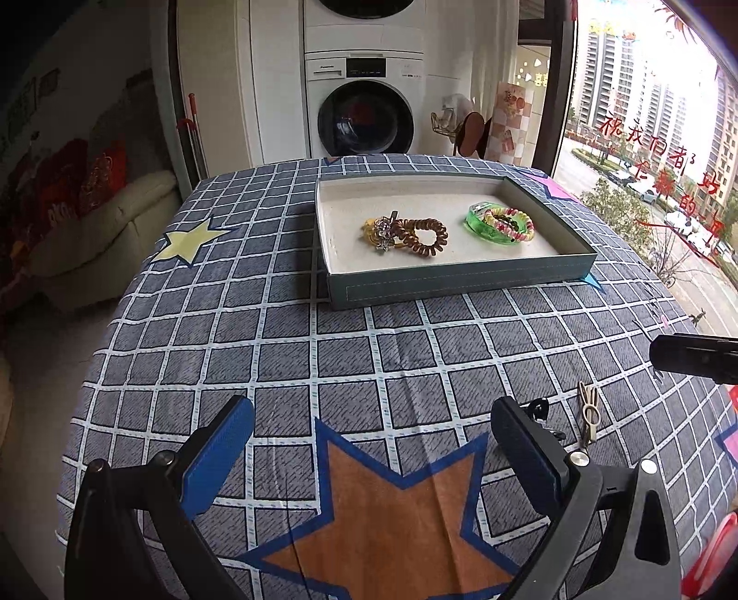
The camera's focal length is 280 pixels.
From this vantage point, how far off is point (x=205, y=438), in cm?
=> The depth is 7.3 centimeters.
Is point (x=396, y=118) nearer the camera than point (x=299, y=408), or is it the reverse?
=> Should be point (x=299, y=408).
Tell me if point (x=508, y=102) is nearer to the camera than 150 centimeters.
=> yes
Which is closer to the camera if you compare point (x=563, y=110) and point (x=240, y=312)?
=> That's point (x=240, y=312).
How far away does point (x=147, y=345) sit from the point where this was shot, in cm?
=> Maybe 19.6 centimeters.
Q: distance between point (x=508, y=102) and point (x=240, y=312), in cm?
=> Straight line: 122.9 centimeters.
